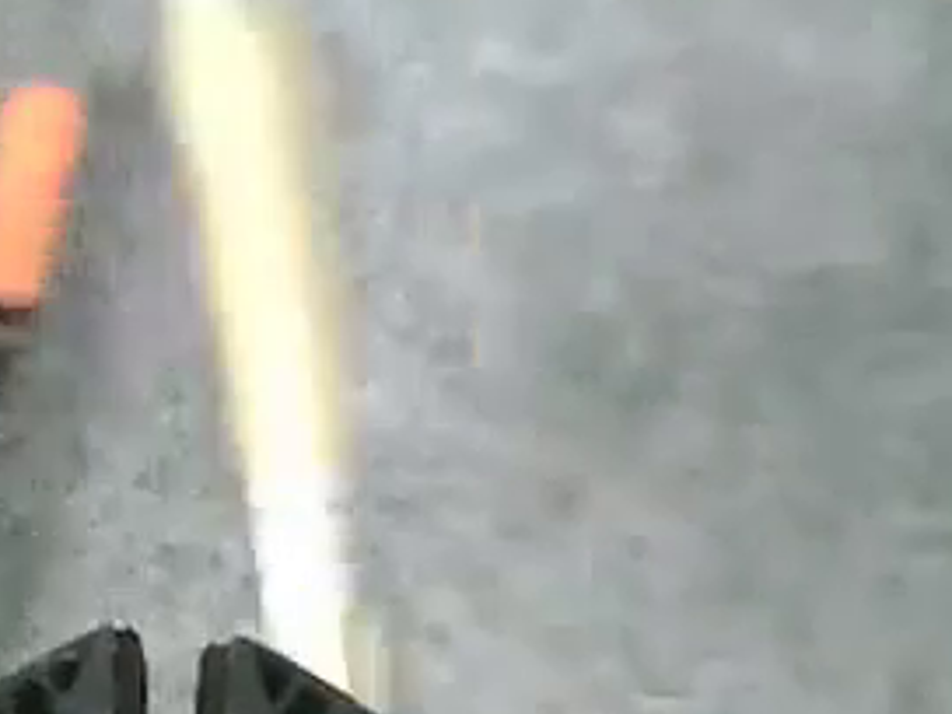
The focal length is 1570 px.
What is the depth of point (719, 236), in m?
0.225
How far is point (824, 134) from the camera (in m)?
0.225
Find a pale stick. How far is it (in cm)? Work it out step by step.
Pixel: (264, 253)
Edge pixels: (214, 340), (342, 322)
Span in the image = √((342 - 214)² + (340 - 322)²) = 129 px
Actual span ≈ 1.8 cm
Distance = focal length · actual span / span in the image = 1570 · 1.8 / 129 = 21.9 cm
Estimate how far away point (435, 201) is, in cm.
22.1
